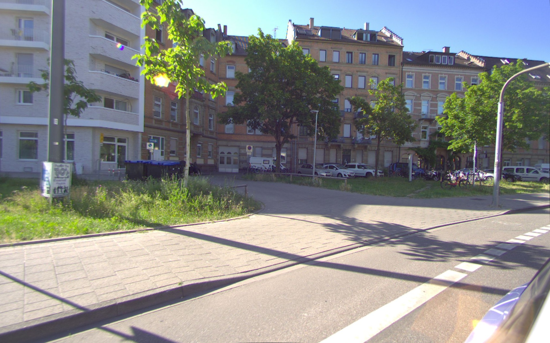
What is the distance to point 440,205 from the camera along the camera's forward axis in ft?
36.4

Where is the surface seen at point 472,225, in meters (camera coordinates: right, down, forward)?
(5.58, 1.52, 7.87)

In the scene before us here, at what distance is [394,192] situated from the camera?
14452mm

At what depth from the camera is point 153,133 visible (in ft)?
92.7

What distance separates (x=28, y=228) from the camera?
5478 millimetres

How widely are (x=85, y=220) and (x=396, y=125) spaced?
75.1 feet

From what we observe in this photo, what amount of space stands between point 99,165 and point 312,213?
2286 cm

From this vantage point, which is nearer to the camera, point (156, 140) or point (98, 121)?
point (98, 121)

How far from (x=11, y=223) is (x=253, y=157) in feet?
98.8

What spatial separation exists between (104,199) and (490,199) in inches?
632

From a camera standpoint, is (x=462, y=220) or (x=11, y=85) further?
(x=11, y=85)

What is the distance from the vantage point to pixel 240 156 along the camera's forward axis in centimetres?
3936

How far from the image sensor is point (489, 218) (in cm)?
916

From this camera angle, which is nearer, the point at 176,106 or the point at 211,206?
the point at 211,206

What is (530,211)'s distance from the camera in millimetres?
11106

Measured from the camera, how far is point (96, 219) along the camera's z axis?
6.46 m

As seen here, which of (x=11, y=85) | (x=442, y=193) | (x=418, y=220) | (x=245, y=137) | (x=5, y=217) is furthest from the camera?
(x=245, y=137)

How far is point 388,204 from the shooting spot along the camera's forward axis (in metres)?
10.7

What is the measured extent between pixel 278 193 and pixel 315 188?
3.45 metres

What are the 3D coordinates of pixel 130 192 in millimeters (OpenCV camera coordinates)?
(-4053, 679, 8198)

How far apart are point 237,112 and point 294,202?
12866 millimetres

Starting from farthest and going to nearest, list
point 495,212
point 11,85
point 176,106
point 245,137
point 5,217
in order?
point 245,137 > point 176,106 > point 11,85 > point 495,212 > point 5,217

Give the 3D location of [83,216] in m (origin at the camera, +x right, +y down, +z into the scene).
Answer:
(-4.44, 1.09, 6.71)
